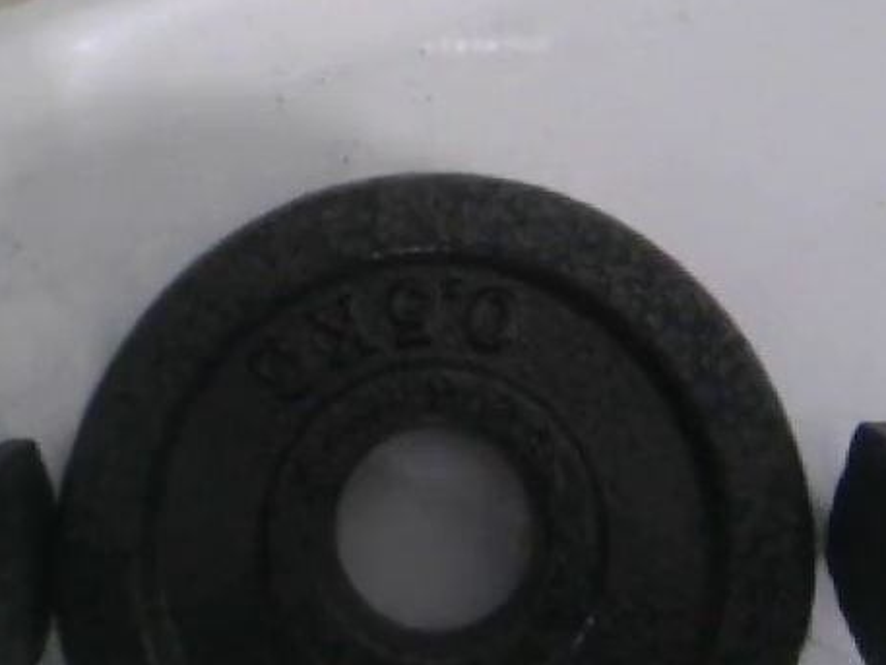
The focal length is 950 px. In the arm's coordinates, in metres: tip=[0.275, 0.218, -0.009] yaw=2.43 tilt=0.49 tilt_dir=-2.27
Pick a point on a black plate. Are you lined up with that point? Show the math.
Black plate: pixel (435, 487)
Going straight down, the gripper lands at: (454, 521)
Offset right in the picture: about -0.003 m
Offset up in the picture: about 0.004 m
Picture right, in the arm's axes = (cos(yaw), sin(yaw)) = (cos(2.43), sin(2.43)) = (-0.757, 0.653)
Picture up, in the arm's axes = (-sin(yaw), cos(yaw)) = (-0.653, -0.757)
Move = offset right * picture right + offset up * picture up = -0.003 * (-0.757, 0.653) + 0.004 * (-0.653, -0.757) = (0.000, -0.005) m
Goal = tip + move = (0.275, 0.218) + (0.000, -0.005) = (0.275, 0.213) m
Length of the move = sqrt(0.000^2 + (-0.005)^2) = 0.005 m
Lined up (within 0.02 m)? 0.005 < 0.02, so yes
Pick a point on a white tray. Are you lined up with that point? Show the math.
White tray: pixel (603, 64)
Going straight down, the gripper lands at: (454, 521)
Offset right in the picture: about 0.019 m
Offset up in the picture: about 0.061 m
Picture right, in the arm's axes = (cos(yaw), sin(yaw)) = (cos(2.43), sin(2.43)) = (-0.757, 0.653)
Picture up, in the arm's axes = (-sin(yaw), cos(yaw)) = (-0.653, -0.757)
Move = offset right * picture right + offset up * picture up = 0.019 * (-0.757, 0.653) + 0.061 * (-0.653, -0.757) = (-0.054, -0.034) m
Goal = tip + move = (0.275, 0.218) + (-0.054, -0.034) = (0.221, 0.184) m
Length of the move = sqrt((-0.054)^2 + (-0.034)^2) = 0.064 m
Lined up (within 0.02 m)? 0.064 >= 0.02, so no
